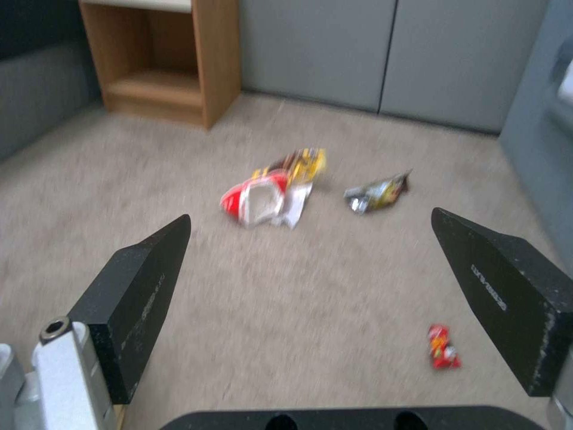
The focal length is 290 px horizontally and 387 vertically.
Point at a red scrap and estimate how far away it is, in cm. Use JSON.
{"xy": [441, 346], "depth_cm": 44.1}
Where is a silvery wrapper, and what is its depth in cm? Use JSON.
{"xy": [375, 193], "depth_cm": 68.7}
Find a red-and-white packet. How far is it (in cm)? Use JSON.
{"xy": [256, 200], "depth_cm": 62.9}
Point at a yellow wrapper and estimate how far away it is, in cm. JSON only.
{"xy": [302, 162], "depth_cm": 69.5}
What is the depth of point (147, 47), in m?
1.091
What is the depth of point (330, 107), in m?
1.050
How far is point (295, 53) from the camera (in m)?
1.021
